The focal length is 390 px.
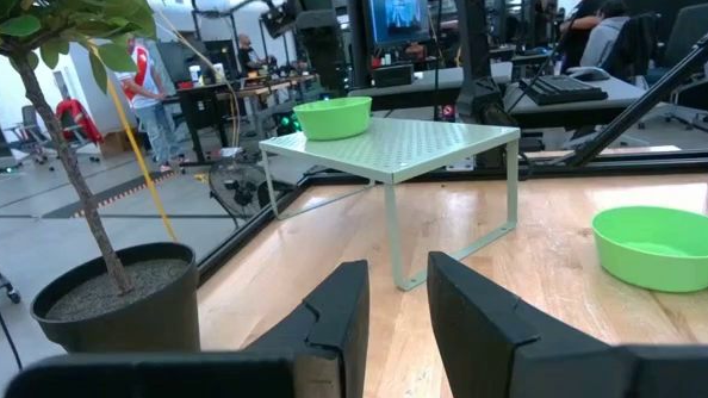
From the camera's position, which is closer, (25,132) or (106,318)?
(106,318)

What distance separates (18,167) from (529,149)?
6.857m

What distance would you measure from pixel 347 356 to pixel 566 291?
0.386 m

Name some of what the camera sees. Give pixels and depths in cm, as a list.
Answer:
- bowl (334, 114): 53.4 cm

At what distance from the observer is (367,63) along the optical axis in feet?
3.637

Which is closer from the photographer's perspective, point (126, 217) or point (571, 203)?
point (571, 203)

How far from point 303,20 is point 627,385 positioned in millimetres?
594

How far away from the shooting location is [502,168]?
2.334 ft

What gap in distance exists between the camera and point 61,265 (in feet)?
7.999

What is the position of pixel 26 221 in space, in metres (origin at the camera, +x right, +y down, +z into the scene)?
(-2.902, 0.195, 3.408)

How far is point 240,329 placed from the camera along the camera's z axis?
39.7cm

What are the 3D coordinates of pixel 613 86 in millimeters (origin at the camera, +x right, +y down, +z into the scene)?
(685, -298, 1004)

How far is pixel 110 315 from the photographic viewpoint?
0.947 ft

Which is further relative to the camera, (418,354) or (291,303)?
(291,303)

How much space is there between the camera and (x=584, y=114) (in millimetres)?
948

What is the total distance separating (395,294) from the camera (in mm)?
415

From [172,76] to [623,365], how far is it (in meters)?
4.049

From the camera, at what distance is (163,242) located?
394 mm
